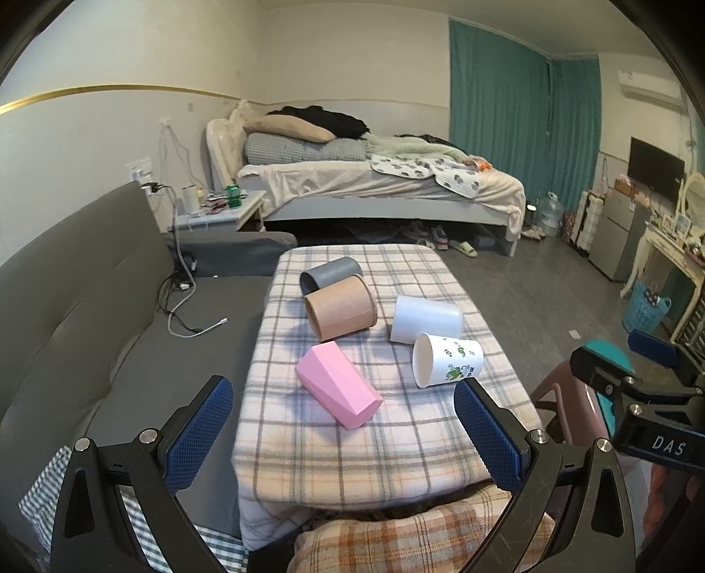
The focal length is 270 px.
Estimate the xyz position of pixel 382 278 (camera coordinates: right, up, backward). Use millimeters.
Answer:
(84, 51, -571)

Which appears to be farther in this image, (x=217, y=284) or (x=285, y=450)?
(x=217, y=284)

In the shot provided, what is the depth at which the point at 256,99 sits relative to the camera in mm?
2097

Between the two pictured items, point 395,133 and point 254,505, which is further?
point 395,133

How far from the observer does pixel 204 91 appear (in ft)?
3.808

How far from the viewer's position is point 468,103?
7.689ft

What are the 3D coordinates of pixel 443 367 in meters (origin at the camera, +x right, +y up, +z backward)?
(0.123, -0.079, -0.307)

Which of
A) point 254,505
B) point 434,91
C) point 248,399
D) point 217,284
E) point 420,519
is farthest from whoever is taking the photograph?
point 434,91

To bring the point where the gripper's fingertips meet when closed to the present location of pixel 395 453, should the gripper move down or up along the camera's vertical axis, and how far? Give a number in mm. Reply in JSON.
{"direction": "down", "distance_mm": 136}

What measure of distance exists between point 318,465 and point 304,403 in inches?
3.42

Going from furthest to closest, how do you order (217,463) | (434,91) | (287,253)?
(434,91) > (287,253) > (217,463)

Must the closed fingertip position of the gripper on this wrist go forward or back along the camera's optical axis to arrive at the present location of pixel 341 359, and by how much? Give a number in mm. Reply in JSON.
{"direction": "forward", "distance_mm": 185}

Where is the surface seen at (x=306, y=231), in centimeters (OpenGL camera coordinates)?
(-27.1, 53.6, -198.7)

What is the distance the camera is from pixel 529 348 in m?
1.046

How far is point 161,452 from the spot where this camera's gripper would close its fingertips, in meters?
0.090

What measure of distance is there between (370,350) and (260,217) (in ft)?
4.589

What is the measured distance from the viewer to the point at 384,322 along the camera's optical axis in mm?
457

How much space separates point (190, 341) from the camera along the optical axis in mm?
696

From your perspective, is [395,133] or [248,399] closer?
[248,399]

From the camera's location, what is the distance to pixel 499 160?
8.958 feet

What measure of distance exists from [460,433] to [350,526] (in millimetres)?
171

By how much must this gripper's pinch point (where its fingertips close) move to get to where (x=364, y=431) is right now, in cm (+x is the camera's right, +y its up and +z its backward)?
(2.6, -11.7, -16.4)

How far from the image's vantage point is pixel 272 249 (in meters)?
0.940

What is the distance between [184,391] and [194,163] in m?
1.314

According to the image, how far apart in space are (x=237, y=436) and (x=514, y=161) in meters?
3.982

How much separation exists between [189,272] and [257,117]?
4.965 ft

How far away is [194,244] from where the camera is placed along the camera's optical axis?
3.060 feet
